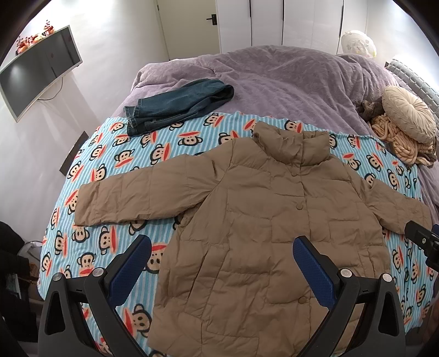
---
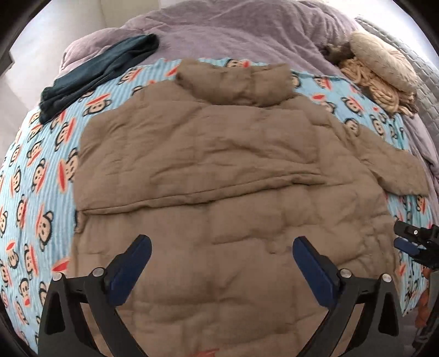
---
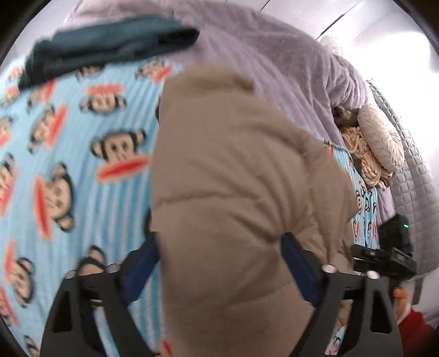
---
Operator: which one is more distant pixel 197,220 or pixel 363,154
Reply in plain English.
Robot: Comparing pixel 197,220 with pixel 363,154, the object at greater depth is pixel 363,154.
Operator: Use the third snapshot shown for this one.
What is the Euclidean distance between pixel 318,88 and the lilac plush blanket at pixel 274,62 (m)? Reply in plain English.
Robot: The vector from pixel 318,88 to the lilac plush blanket at pixel 274,62 has a length of 0.214 meters.
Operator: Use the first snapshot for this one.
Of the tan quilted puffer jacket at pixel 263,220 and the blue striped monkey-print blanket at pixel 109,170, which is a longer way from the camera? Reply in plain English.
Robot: Of the two, the tan quilted puffer jacket at pixel 263,220 and the blue striped monkey-print blanket at pixel 109,170, the farther is the blue striped monkey-print blanket.
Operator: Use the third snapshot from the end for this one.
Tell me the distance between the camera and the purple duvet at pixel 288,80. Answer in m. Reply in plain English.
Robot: From where the picture was taken, the purple duvet at pixel 288,80 is about 0.720 meters away.
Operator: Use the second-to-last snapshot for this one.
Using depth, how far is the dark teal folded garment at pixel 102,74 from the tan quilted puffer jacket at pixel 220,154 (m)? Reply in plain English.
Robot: The distance separating the dark teal folded garment at pixel 102,74 and the tan quilted puffer jacket at pixel 220,154 is roughly 0.459 meters.
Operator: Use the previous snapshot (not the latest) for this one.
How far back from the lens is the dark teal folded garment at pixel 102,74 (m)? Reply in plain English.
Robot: The camera is separated from the dark teal folded garment at pixel 102,74 by 0.316 meters.
